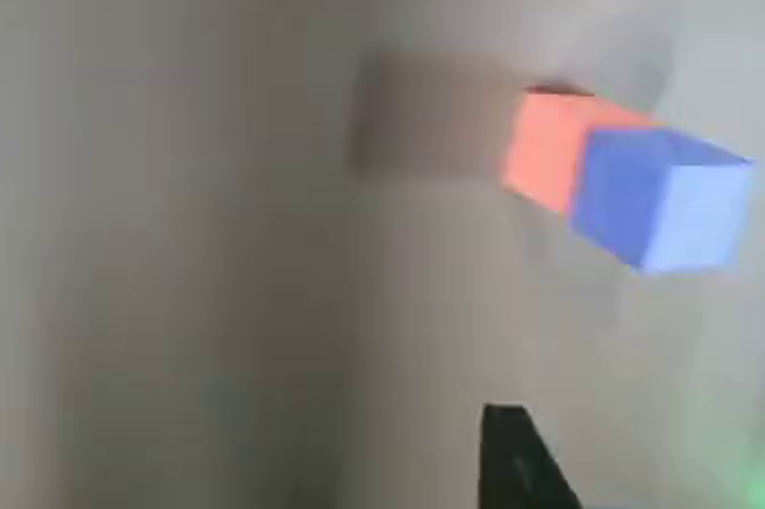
the orange block at 552,119 horizontal offset from tool tip ... right 17 centimeters
lateral move to align with the purple block at 662,198 ... right 20 centimeters
the orange block at 552,119 forward distance from tips along the gripper's pointing direction ... 36 centimeters
Vertical direction from the gripper axis to the orange block at 552,119 in wrist view ... up
